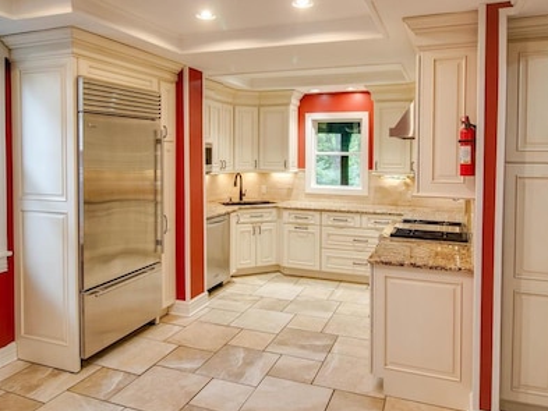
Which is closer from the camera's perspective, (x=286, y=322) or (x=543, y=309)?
(x=543, y=309)

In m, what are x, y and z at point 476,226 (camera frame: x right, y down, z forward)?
(1.19, 0.12, 2.59)

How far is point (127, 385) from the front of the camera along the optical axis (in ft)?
10.2

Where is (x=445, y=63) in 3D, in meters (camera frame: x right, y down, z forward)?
(1.11, -0.92, 2.75)

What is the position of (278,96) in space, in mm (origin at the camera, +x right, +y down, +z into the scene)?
(57, -1525, 5940)

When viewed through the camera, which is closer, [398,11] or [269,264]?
[398,11]

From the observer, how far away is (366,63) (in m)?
3.89

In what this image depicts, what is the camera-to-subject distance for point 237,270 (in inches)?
227

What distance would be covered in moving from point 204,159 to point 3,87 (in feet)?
6.39

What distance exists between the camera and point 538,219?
2.61 m

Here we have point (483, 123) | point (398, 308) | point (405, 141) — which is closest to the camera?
point (483, 123)

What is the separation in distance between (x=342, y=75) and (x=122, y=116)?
2859 mm

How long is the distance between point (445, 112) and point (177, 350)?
109 inches

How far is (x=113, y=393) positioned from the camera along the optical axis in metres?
3.01

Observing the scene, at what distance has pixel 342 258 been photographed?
219 inches

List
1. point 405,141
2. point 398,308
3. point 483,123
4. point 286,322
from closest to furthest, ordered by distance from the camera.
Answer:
point 483,123 < point 398,308 < point 286,322 < point 405,141

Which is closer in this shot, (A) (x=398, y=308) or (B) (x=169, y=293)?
(A) (x=398, y=308)

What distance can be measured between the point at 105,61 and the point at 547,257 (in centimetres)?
334

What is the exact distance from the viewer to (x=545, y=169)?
2574 millimetres

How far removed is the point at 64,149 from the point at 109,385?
1.70 m

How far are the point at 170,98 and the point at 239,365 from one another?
2.48 m

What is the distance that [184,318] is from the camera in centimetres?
435

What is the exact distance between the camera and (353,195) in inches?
238
